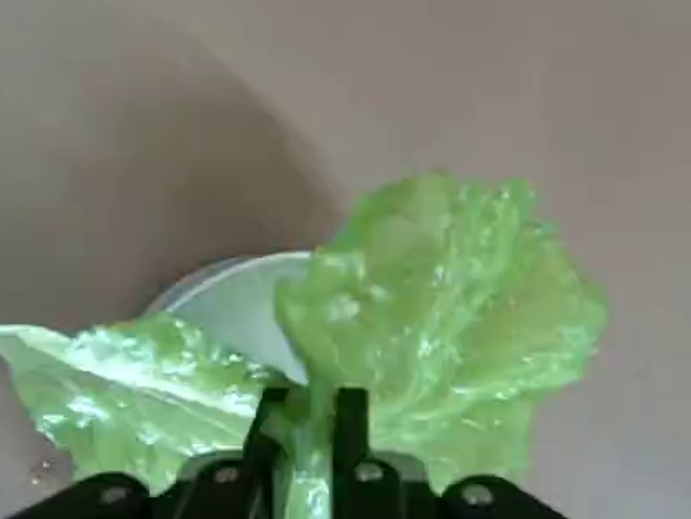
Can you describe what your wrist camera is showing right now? My black gripper is holding a wet, shiny green leaf that looks like lettuce, with another leafy piece to the left and a round white object behind them, over a plain brownish-grey surface.
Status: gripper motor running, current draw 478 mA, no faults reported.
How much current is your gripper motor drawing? 478 mA.
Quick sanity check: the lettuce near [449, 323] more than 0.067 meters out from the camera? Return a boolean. True
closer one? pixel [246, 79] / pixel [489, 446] Pixel [489, 446].
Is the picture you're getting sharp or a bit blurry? A bit blurry.
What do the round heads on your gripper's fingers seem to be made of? Metal, by the look of them.
